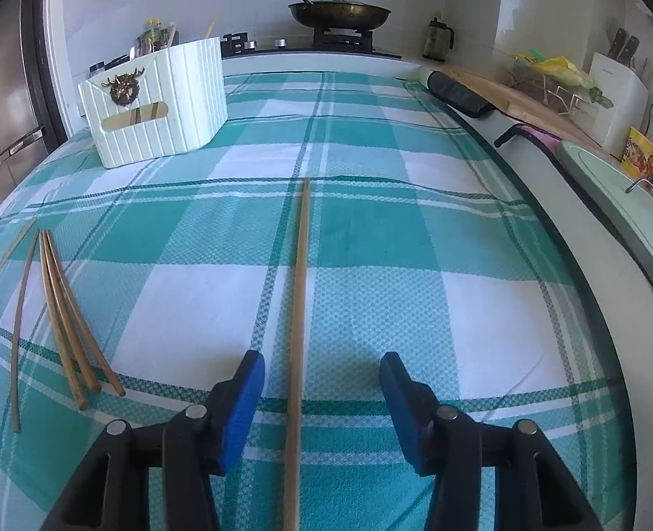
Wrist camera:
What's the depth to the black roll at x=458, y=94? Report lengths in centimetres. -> 35.0 cm
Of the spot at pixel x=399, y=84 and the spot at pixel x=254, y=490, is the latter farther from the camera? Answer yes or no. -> No
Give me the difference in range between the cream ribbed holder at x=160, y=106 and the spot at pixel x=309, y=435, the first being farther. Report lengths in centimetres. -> 12.3 cm
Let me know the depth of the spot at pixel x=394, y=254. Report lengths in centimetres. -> 17.1 cm
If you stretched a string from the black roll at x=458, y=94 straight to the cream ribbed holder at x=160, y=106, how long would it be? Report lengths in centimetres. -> 41.1 cm
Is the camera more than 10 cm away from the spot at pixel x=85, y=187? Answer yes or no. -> Yes
